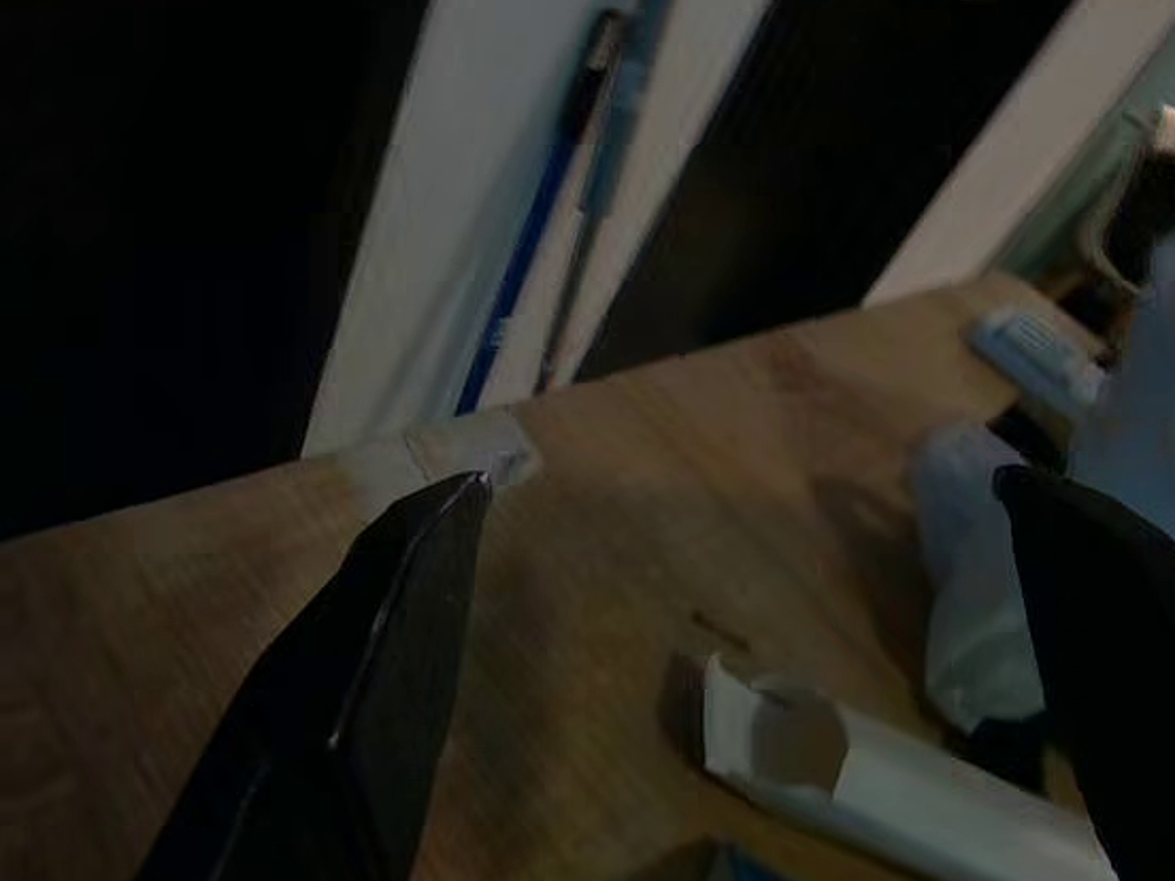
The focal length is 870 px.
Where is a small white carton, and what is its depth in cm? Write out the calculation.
Position in the image: (895, 777)
Edge pixels: (868, 851), (918, 741)
Apparent size = √((918 - 868)² + (851 - 741)²) = 121 px
Actual size ≈ 2.6 cm
Depth = focal length × actual size / apparent size = 870 × 2.6 / 121 = 18.7 cm
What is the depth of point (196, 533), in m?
0.18
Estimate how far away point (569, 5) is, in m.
0.65
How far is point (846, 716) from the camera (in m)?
0.20
